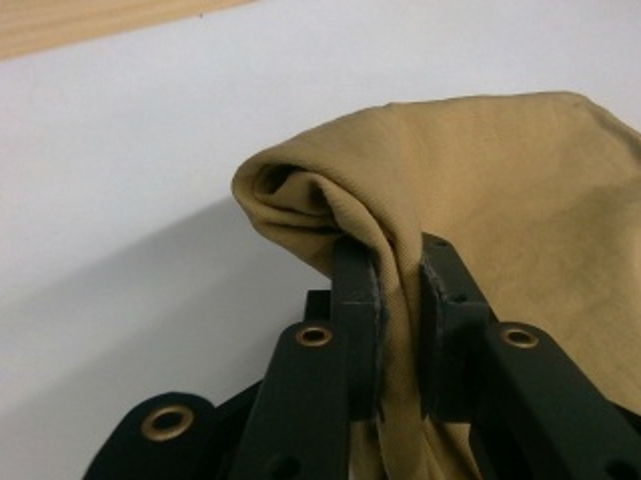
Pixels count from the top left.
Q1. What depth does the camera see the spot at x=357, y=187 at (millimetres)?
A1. 87 millimetres, roughly.

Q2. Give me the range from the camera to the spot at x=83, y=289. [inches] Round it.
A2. It's about 7 inches away.

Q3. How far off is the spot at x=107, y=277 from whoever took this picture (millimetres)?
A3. It's roughly 170 millimetres from the lens.

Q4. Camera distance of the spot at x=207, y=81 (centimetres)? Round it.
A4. The camera is 23 centimetres from the spot at x=207, y=81.

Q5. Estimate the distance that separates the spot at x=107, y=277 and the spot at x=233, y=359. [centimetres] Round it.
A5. It comes to 6 centimetres.

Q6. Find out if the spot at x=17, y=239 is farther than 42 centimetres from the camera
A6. no

